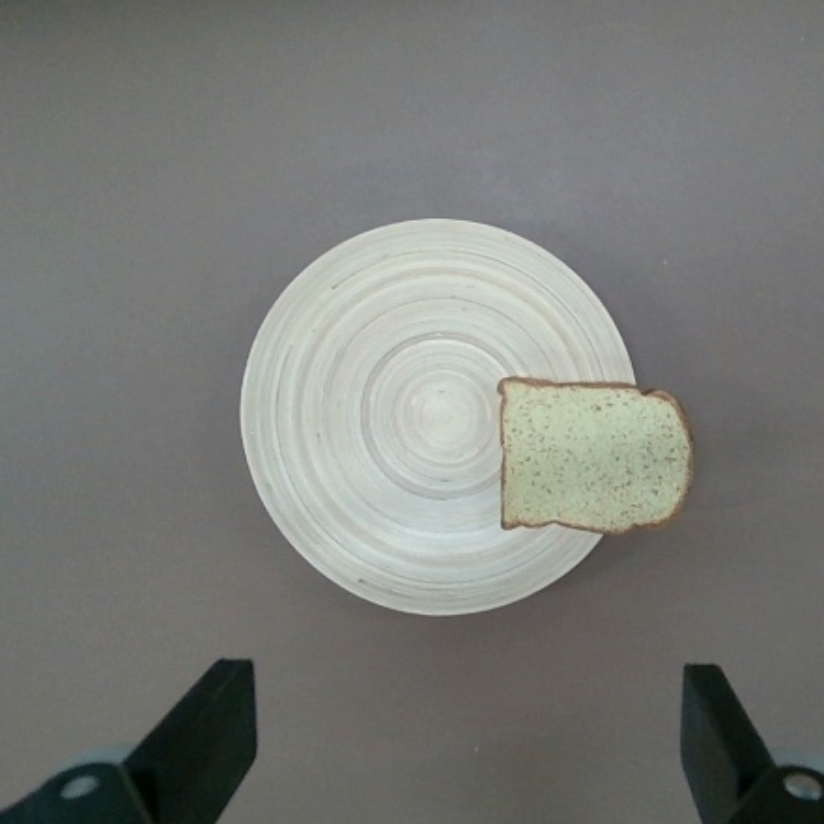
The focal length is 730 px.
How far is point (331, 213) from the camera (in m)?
0.560
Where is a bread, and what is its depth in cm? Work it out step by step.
Pixel: (596, 453)
Edge pixels: (504, 452), (692, 460)
Apparent span = sqrt((692 - 504)^2 + (460 - 452)^2) = 188 px
Physical span: about 13.9 cm
Distance = focal length * physical span / apparent span = 730 * 13.9 / 188 = 54.0 cm
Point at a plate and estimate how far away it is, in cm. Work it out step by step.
Pixel: (385, 350)
Edge pixels: (388, 605), (474, 223)
Apparent span = sqrt((474 - 388)^2 + (605 - 223)^2) = 392 px
Physical span: about 30.2 cm
Distance = focal length * physical span / apparent span = 730 * 30.2 / 392 = 56.2 cm
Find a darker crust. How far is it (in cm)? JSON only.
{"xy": [531, 382], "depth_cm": 54.6}
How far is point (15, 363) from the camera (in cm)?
57.6
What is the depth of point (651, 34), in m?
0.538
